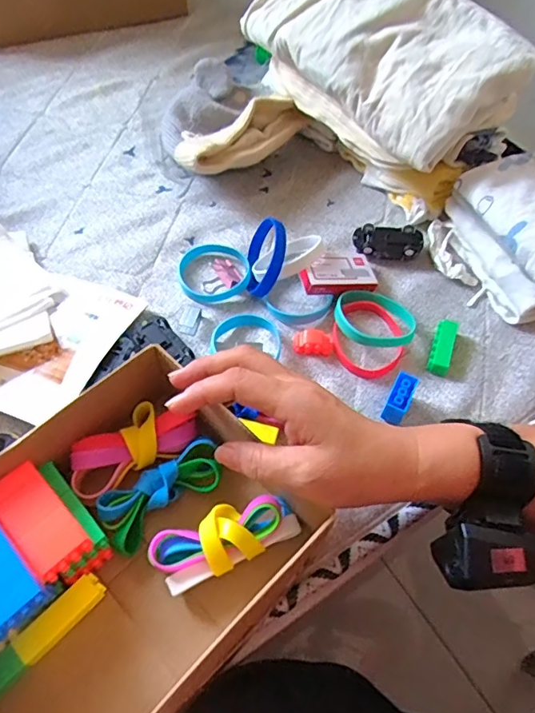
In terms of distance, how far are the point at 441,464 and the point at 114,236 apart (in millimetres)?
377

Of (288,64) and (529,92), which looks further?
(288,64)

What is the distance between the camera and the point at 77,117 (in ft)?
2.03

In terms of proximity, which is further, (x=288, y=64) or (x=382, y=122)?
(x=288, y=64)

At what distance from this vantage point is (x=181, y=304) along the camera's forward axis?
18.69 inches

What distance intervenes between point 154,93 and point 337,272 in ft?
1.21

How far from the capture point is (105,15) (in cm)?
74.0

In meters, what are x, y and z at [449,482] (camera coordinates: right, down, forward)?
(0.105, 0.073, 0.306)

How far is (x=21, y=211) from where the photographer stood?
0.53 metres

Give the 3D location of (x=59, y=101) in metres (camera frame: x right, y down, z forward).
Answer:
(-0.256, -0.314, 0.632)

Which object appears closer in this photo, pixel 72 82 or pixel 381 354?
pixel 381 354

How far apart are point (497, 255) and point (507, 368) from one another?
0.331ft

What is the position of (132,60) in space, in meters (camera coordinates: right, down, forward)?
(-0.180, -0.395, 0.682)

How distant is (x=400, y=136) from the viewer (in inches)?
17.64

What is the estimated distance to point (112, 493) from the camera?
0.35 metres

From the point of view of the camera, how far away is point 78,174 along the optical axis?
56.6 cm

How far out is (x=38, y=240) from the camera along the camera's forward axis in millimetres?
516

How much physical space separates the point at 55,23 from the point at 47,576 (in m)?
0.76

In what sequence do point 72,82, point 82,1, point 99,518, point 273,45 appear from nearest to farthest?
point 99,518
point 273,45
point 72,82
point 82,1

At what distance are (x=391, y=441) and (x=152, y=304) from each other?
0.27 metres

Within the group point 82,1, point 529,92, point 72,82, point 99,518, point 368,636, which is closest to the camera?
point 99,518

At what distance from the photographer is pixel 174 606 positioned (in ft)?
1.11

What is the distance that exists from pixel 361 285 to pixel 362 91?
0.17 meters
